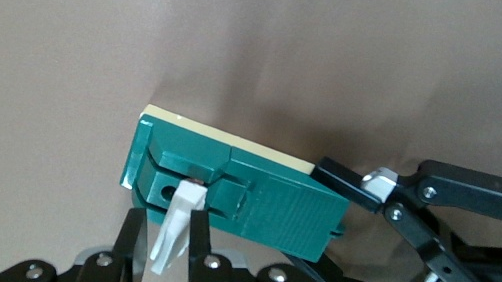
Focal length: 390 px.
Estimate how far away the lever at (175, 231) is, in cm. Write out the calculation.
True span ~ 4.8 cm
Edges: (159, 274), (196, 181)
Span in pixels = sqrt((196 - 159)**2 + (274 - 181)**2) = 100 px
Distance = focal length * true span / span in pixels = 390 * 4.8 / 100 = 18.7 cm
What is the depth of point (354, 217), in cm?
23.0
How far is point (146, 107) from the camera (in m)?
0.226
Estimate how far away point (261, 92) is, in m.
0.216
